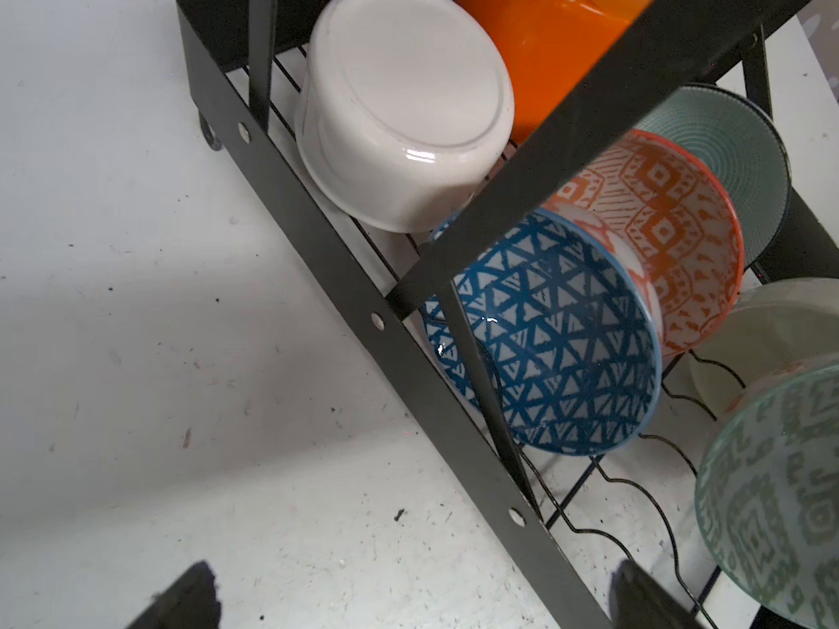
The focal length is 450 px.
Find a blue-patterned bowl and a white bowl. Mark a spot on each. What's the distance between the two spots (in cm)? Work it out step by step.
Blue-patterned bowl: pixel (555, 292), depth ≈ 18.4 cm
White bowl: pixel (406, 102), depth ≈ 19.7 cm
Difference in the image plane ≈ 10.1 cm
Depth difference = 19.7 - 18.4 = 1.3 cm
Total distance = √(difference in the image plane² + depth difference²) = √(10.1² + 1.3²) = 10.2 cm
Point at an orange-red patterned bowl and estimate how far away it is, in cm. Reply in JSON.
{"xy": [657, 195], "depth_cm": 23.8}
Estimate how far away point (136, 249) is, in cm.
21.8
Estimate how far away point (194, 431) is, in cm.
20.5
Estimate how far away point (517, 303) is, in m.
0.20
